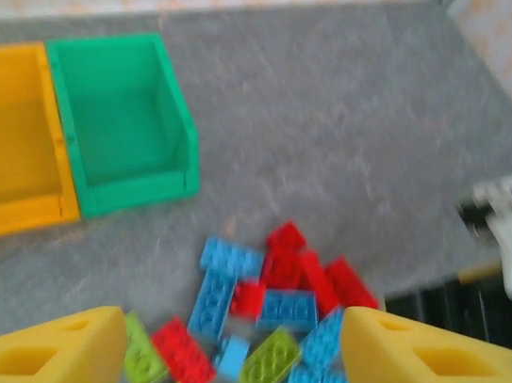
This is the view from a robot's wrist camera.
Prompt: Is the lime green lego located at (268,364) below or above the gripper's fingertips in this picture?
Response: below

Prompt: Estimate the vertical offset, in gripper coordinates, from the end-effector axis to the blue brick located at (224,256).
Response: down: 16.1 cm

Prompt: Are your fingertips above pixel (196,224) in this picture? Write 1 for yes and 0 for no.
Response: 0

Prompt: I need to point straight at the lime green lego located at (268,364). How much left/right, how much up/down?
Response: right: 3.5 cm, down: 23.2 cm

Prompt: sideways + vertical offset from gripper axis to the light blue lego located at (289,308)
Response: right: 5.9 cm, down: 20.2 cm

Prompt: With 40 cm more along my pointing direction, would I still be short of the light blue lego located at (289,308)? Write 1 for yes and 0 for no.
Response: 0

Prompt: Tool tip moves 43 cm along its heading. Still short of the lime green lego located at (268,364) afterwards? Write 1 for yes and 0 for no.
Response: 0

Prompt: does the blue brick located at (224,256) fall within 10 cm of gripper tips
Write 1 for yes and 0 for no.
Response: 0

